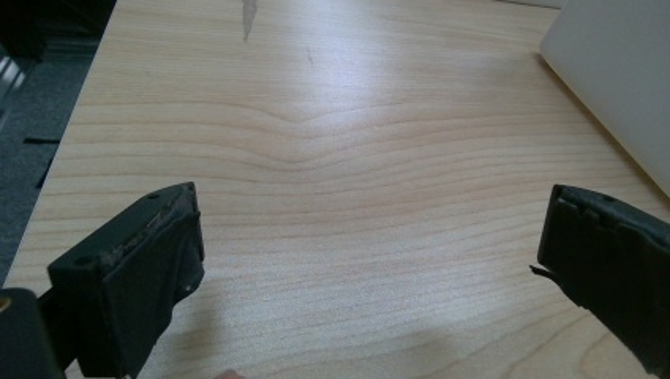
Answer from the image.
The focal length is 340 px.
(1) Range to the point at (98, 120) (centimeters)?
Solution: Roughly 14.3 cm.
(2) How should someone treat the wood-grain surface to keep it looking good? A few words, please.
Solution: Wipe gently, avoid scratching it
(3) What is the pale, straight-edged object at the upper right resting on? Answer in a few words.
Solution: The wood-grain tabletop
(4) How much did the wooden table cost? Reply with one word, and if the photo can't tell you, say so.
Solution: Unknown
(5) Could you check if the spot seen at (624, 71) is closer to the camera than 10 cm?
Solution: No.
